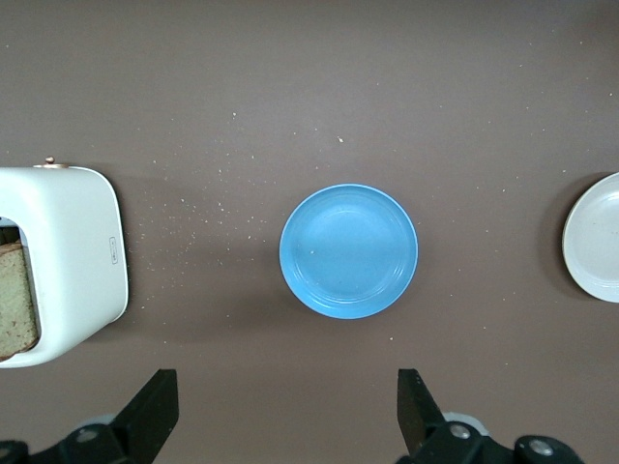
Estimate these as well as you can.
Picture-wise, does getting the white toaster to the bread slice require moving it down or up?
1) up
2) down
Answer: 2)
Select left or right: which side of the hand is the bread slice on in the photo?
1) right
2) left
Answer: 2)
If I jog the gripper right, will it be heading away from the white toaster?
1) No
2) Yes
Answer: 2)
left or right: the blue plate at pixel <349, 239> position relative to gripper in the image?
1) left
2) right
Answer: 2)
